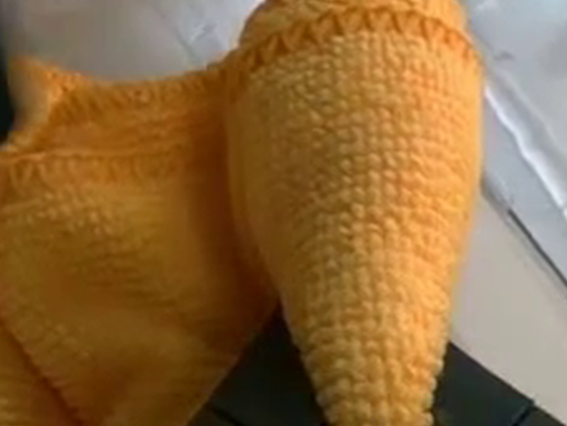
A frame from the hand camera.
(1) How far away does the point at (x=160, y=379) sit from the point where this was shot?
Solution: 10 centimeters.
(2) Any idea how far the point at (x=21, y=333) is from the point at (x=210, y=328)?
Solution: 3 centimeters.
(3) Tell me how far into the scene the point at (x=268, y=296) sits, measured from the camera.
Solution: 10 centimeters.
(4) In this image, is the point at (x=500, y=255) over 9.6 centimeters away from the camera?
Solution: Yep.
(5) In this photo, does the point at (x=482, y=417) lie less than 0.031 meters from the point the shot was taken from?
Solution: Nope.
